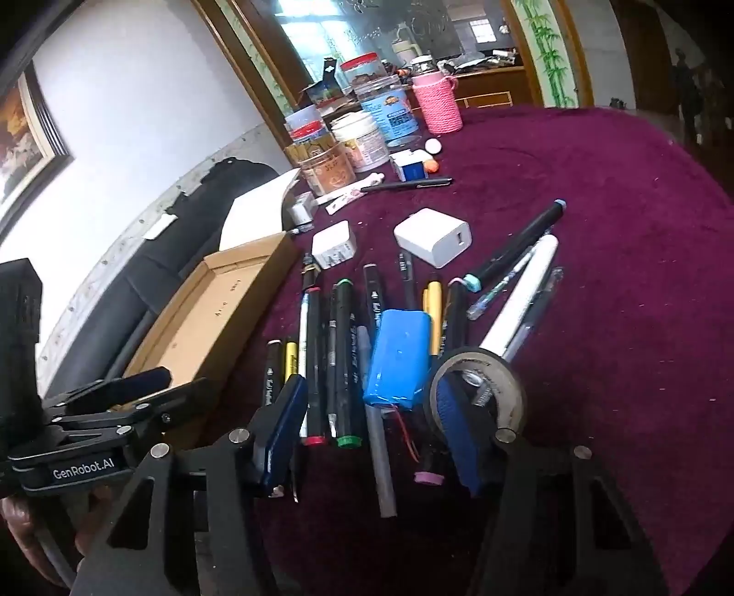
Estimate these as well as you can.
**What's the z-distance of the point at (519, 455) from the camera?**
2.5 inches

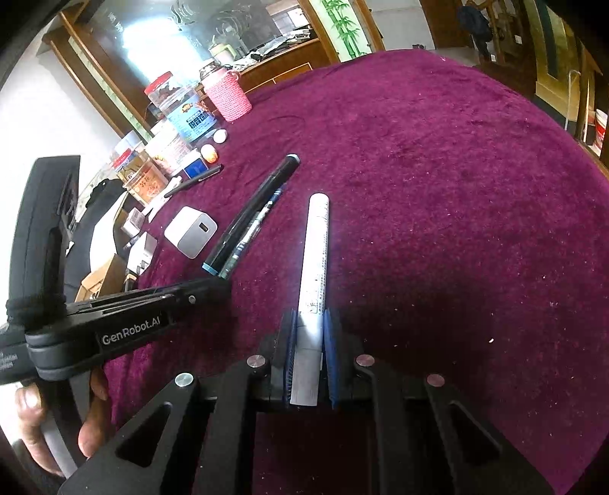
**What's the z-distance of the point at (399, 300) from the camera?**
4.7 inches

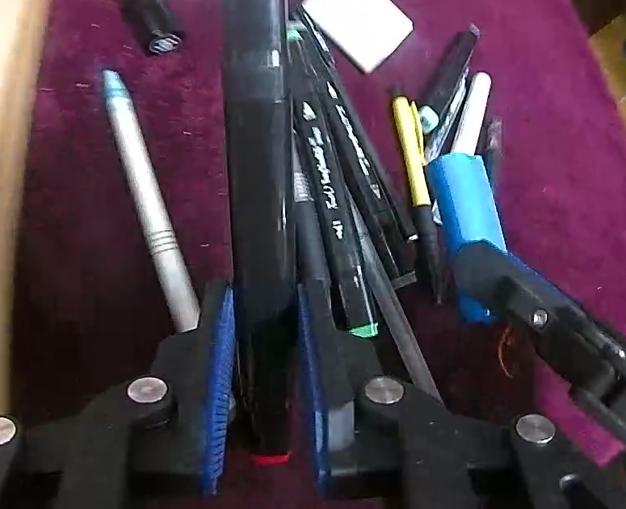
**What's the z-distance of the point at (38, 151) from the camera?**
6.3 inches

